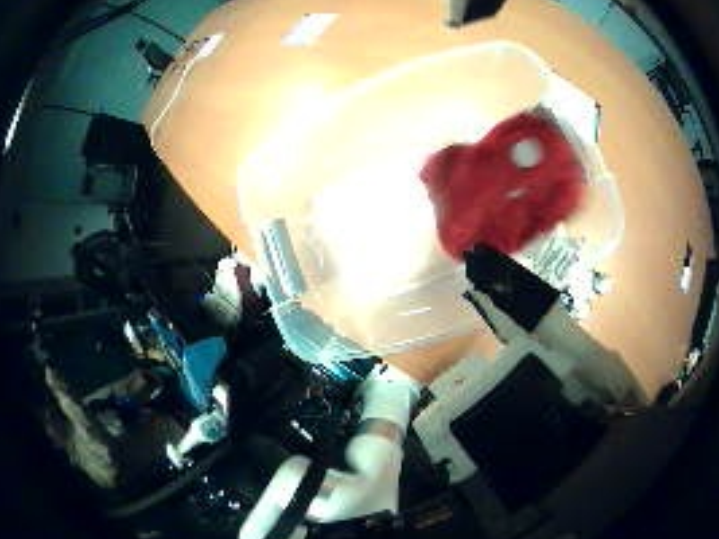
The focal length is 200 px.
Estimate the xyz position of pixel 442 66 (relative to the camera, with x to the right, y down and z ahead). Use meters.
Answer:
(0.104, -0.248, 0.160)

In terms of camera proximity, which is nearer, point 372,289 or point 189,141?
point 372,289

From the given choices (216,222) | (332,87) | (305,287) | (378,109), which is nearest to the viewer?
(378,109)

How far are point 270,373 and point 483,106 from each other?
0.853m

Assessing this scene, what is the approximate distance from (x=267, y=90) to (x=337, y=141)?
439 mm

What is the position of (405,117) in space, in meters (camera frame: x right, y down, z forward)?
(0.072, -0.236, 0.257)

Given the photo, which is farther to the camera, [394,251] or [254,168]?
[394,251]

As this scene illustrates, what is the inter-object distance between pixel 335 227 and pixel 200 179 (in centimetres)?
56.6

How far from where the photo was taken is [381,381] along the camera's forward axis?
44.7cm

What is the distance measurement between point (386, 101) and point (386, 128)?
0.061 meters

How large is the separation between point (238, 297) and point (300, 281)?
0.988m

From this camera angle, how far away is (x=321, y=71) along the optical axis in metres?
0.373

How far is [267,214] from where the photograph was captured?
27.7 cm

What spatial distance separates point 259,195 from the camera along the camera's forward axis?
267 millimetres

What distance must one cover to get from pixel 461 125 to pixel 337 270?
1.261 feet

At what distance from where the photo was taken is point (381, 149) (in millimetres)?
330

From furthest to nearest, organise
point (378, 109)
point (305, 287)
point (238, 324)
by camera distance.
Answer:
1. point (238, 324)
2. point (305, 287)
3. point (378, 109)

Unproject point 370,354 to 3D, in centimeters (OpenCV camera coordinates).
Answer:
(1.2, 9.7, 22.3)

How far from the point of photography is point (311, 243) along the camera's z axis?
371 millimetres

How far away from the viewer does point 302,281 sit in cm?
30.4

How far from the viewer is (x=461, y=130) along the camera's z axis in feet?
0.998

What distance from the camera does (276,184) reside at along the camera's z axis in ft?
0.957

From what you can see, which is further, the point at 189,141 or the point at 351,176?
the point at 189,141
